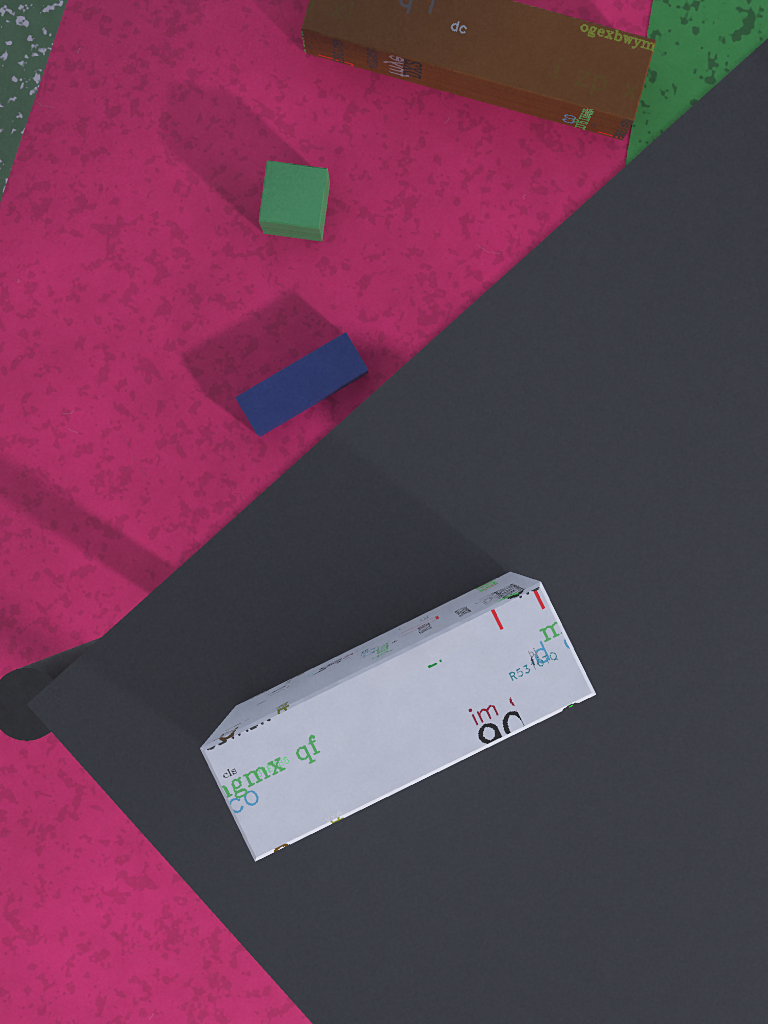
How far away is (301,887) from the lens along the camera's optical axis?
0.372m

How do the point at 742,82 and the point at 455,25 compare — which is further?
the point at 455,25

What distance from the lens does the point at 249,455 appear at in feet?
2.558

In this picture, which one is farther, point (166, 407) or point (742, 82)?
point (166, 407)

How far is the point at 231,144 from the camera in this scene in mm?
782

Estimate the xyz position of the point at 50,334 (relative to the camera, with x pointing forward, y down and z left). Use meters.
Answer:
(0.781, -0.102, 0.191)

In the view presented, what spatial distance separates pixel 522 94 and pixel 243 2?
6.77 inches

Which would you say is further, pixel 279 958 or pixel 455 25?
pixel 455 25

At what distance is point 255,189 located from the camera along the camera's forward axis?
78.2 cm

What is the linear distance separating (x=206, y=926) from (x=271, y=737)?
0.518m

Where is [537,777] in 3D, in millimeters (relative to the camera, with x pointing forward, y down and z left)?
(372, 72, -42)

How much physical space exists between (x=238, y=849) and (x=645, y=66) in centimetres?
53.2

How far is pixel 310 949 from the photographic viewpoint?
0.372 metres

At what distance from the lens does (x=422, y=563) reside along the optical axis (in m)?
0.373

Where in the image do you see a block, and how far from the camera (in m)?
[302,384], 0.761 m

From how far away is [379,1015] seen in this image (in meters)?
0.371

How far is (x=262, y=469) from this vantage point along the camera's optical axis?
2.558 ft

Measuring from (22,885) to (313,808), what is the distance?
535 mm
